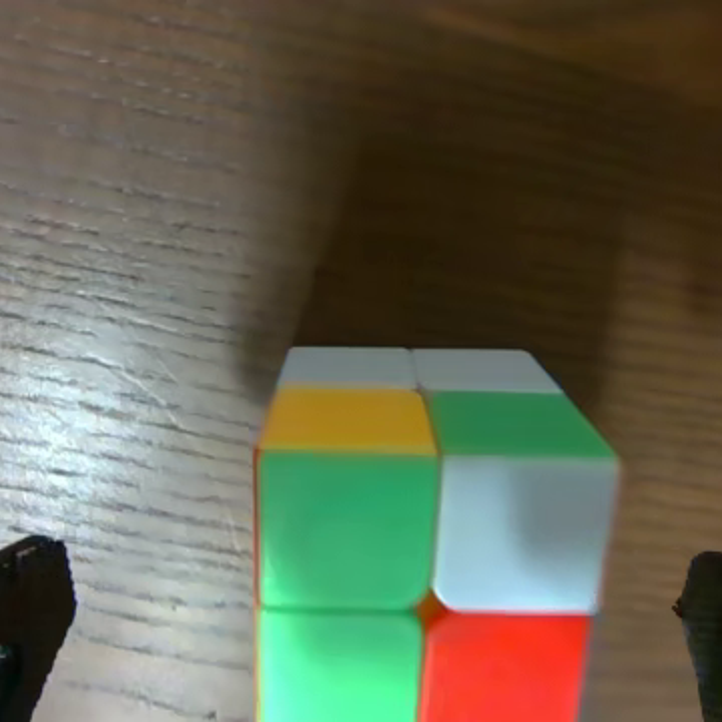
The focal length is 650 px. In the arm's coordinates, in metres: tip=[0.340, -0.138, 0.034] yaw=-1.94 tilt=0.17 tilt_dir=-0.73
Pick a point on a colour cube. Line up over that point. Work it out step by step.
Colour cube: pixel (438, 464)
Spot straight below the gripper: (369, 597)
Offset right in the picture ≈ 0.010 m
Offset up in the picture ≈ 0.022 m
Picture right, in the arm's axes = (cos(yaw), sin(yaw)) = (cos(-1.94), sin(-1.94)) = (-0.361, -0.933)
Picture up, in the arm's axes = (-sin(yaw), cos(yaw)) = (0.933, -0.361)
Move = offset right × picture right + offset up × picture up = 0.010 × (-0.361, -0.933) + 0.022 × (0.933, -0.361) = (0.017, -0.017) m
Target = tip + move = (0.340, -0.138) + (0.017, -0.017) = (0.357, -0.155) m
Length of the move = √(0.017² + (-0.017)²) = 0.024 m
Lined up to begin with (within 0.02 m)? 0.024 ≥ 0.02, so no
